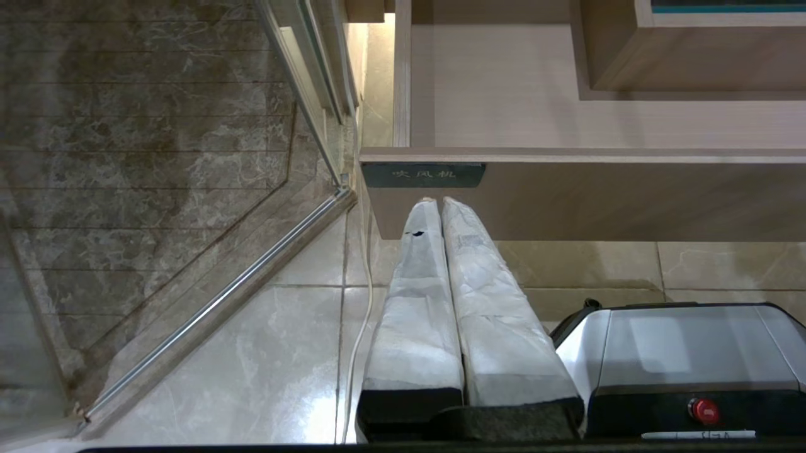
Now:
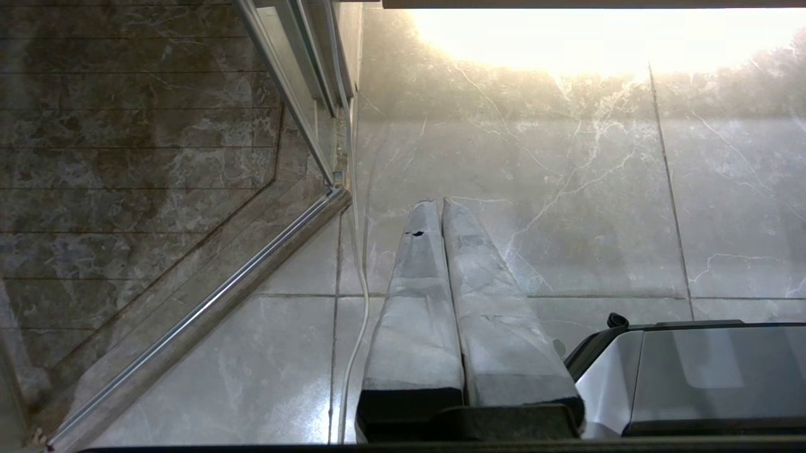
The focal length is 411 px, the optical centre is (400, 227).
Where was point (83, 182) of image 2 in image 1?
[112, 182]
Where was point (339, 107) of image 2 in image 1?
[346, 115]
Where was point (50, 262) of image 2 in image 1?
[83, 254]
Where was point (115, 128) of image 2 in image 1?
[141, 133]
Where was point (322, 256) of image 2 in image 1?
[330, 250]
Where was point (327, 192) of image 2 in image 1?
[335, 192]
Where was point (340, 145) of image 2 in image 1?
[347, 149]
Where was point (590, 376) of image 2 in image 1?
[564, 348]
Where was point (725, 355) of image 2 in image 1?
[681, 331]
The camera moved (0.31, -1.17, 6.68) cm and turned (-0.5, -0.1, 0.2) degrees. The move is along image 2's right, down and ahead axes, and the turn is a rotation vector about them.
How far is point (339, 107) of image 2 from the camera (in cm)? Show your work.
Match in image 1: (346, 115)
Lens distortion: small
Corrected for the turn = (346, 115) rotated by (0.5, 0.1, -0.2) degrees = (346, 111)
Parallax in x = 346 - 339 = 7 px, too small to triangulate
Estimated depth ~ 69.1 cm
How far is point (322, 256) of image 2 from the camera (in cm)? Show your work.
Match in image 1: (330, 250)
Lens distortion: small
Corrected for the turn = (330, 250) rotated by (0.5, 0.1, -0.2) degrees = (331, 247)
Parallax in x = 331 - 322 = 9 px, too small to triangulate
Estimated depth ~ 64.7 cm
